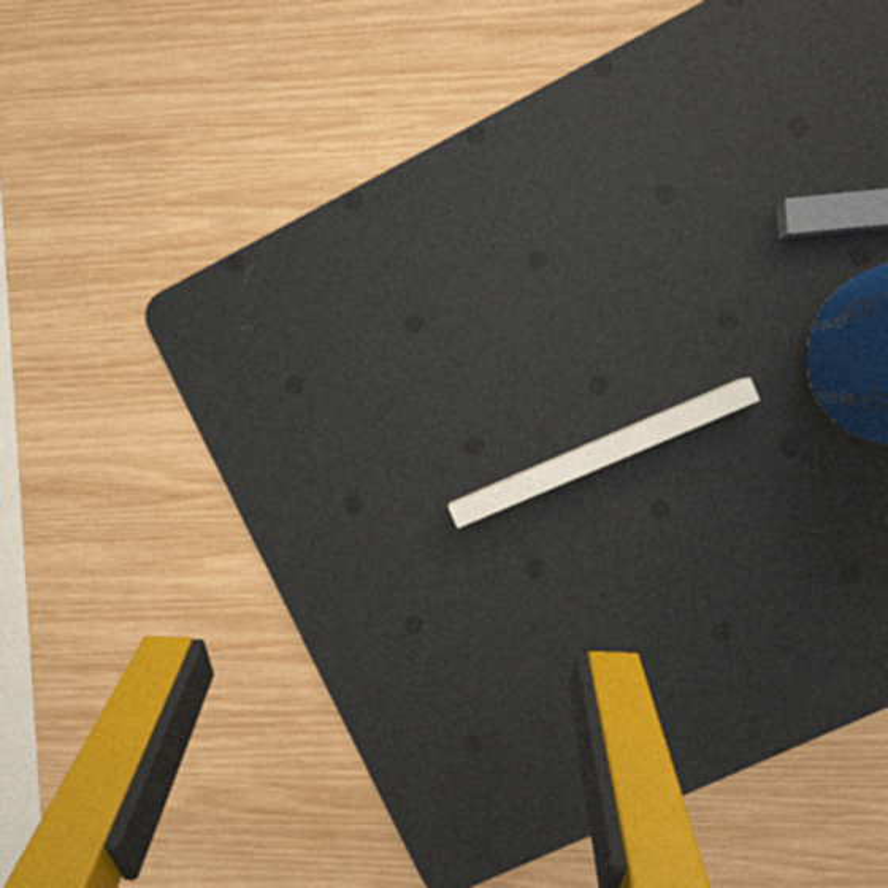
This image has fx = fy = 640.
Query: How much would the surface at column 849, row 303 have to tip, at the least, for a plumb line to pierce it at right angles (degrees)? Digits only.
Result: 90
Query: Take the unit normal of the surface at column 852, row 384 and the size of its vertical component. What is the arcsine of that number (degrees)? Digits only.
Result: 0
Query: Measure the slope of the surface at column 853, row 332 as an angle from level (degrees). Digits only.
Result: 90
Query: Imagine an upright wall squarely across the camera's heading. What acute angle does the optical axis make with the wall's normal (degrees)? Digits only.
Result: 86
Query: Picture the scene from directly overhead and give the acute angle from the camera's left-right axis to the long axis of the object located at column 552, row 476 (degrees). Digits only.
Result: 24
